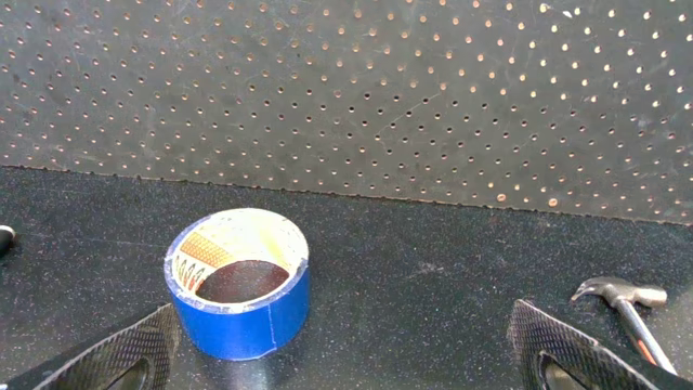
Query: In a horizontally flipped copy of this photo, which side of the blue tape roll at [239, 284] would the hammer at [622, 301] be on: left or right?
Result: left
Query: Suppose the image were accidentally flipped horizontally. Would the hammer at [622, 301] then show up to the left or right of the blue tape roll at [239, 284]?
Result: left
